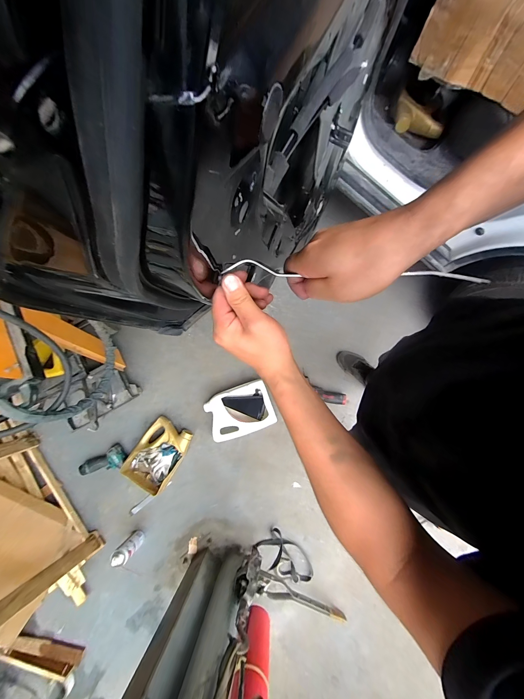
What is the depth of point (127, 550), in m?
1.085
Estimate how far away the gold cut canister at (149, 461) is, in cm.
122.3
